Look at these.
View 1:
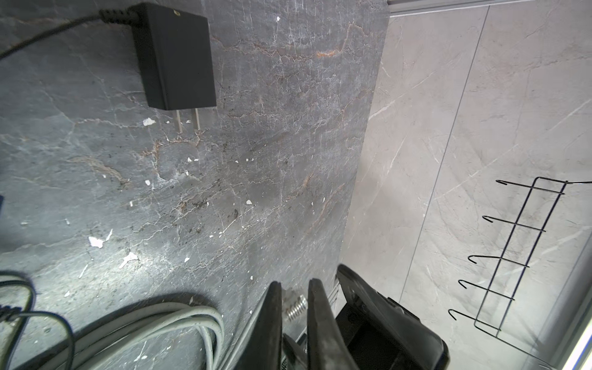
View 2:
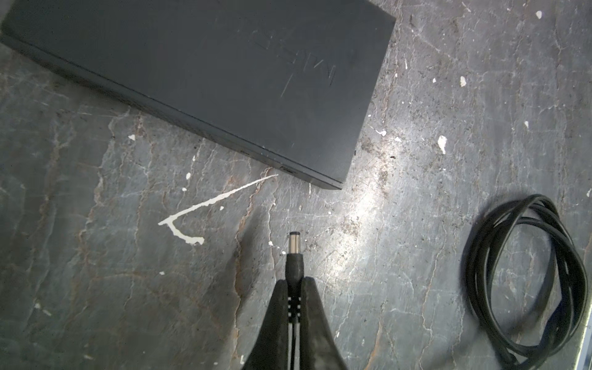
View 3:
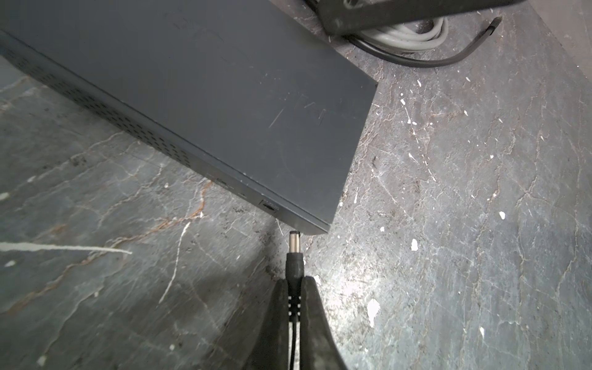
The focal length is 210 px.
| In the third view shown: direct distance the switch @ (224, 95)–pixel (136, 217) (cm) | 7 |
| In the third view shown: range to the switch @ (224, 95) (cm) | 10 |
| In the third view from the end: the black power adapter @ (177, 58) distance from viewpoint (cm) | 12 |
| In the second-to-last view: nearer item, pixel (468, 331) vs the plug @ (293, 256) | plug @ (293, 256) |
